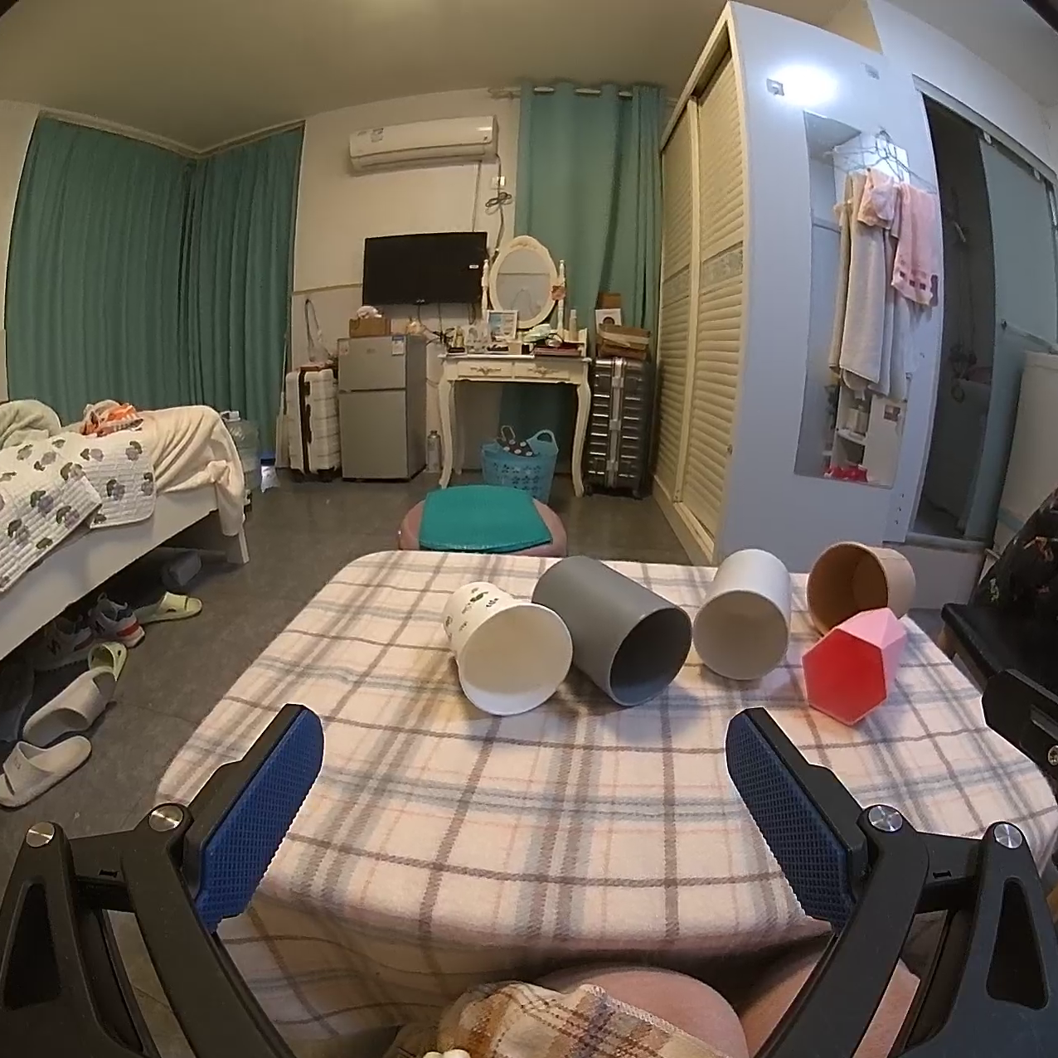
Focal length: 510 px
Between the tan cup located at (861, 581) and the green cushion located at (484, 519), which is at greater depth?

The green cushion.

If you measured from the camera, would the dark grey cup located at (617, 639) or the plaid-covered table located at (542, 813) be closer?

The plaid-covered table.

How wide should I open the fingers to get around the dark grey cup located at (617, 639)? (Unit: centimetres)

Approx. 6.6 centimetres.

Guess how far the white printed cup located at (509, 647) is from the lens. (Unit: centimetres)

Approx. 29.3 centimetres.

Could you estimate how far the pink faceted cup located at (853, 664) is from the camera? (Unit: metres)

Approx. 0.275 metres.

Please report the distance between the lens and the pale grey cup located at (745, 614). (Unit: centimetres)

Approx. 32.0 centimetres.

